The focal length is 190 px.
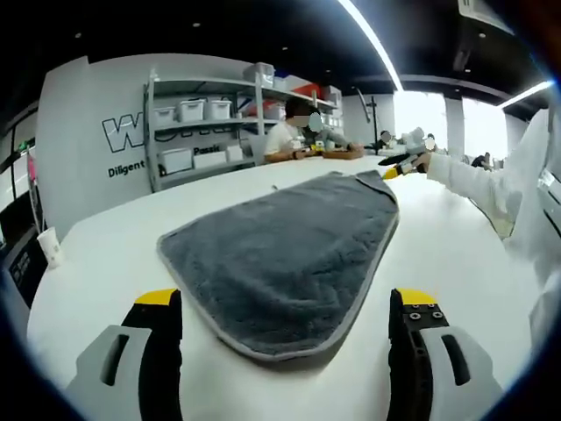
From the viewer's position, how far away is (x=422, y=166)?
0.424 meters

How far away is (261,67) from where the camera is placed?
2.255 meters

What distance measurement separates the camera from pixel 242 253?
0.235m

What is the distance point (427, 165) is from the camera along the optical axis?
1.334 feet

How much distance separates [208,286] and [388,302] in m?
0.184

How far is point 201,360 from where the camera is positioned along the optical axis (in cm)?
10.2

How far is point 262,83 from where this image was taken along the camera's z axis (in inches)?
93.29

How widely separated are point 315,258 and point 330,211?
6.29 inches

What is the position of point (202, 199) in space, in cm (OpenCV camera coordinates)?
(-24.9, -3.3, 53.4)

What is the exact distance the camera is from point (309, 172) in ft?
2.774

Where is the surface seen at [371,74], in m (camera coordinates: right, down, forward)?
(2.408, -3.758, 3.690)

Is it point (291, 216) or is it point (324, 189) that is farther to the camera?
point (324, 189)

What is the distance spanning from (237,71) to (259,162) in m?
2.234

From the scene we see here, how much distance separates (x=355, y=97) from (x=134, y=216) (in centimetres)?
697.0

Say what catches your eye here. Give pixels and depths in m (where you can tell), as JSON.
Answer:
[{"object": "white table", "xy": [105, 253]}, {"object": "paper cup", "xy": [50, 246]}, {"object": "grey towel", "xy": [289, 253], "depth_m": 0.232}]

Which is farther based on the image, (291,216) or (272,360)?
(291,216)

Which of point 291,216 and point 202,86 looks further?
point 202,86

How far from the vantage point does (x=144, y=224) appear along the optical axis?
0.372 meters
